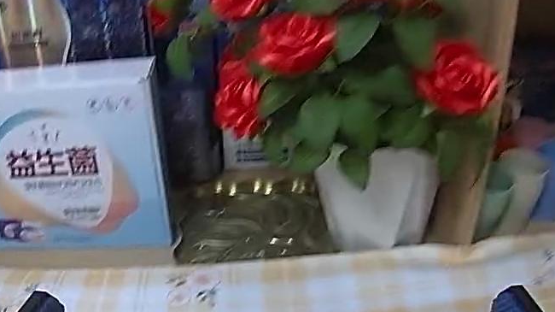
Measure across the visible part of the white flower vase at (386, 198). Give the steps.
Real size ≈ 13.5 cm
Edges: (321, 202), (435, 196)
Size in the image = √((435 − 321)² + (202 − 196)²) = 114 px
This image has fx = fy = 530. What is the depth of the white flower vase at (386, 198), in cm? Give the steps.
Depth = focal length × real size ÷ size in the image = 530 × 13.5 ÷ 114 = 62.8 cm
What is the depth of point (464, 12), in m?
0.551
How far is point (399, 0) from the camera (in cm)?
41.2
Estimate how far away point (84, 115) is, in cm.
58.1
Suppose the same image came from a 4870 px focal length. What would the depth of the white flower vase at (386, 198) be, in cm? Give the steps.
Depth = focal length × real size ÷ size in the image = 4870 × 13.5 ÷ 114 = 576.7 cm
